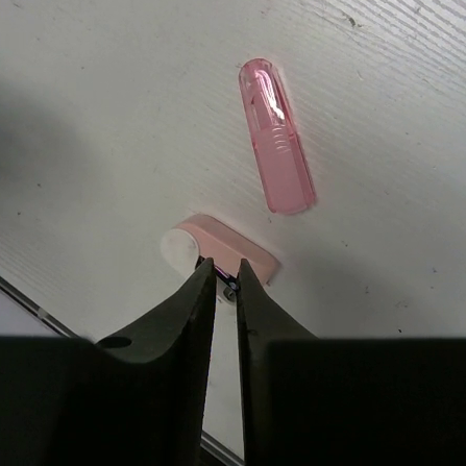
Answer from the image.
Along whichever side is longest, how long is the pink marker? [centimetres] A rough figure will do. Tell me briefly.

The longest side of the pink marker is approximately 8 cm.

Does the pink marker fit in 5 cm of space side to side? True or false?

true

Along the viewing direction, how far away is the pink marker? [centimetres] A rough figure will do. Tell me briefly.

Looking through the camera, the pink marker is about 22 cm away.

